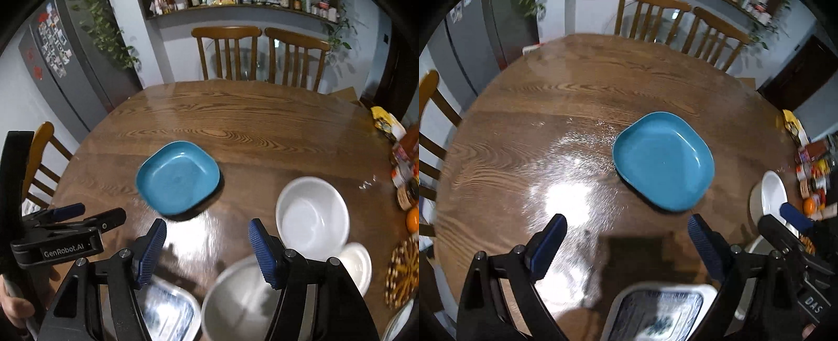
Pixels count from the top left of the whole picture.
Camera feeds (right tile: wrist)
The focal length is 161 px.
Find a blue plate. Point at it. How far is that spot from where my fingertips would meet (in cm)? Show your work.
Where the fingertips would meet: pixel (629, 213), depth ≈ 13.1 cm
Blue plate: pixel (663, 161), depth ≈ 22.4 cm
Forward = object depth − fingertip depth = 22.4 − 13.1 = 9.3 cm
Right of the fingertips ≈ 4.9 cm
Down from the fingertips ≈ -4.9 cm
Straight-line distance = √(forward² + right² + down²) = √(9.3² + 4.9² + (-4.9)²) = 11.6 cm
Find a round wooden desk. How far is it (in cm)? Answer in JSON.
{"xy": [576, 86], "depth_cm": 24.5}
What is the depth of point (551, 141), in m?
0.204
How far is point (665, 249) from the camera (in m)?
0.186
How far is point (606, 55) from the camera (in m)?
0.292
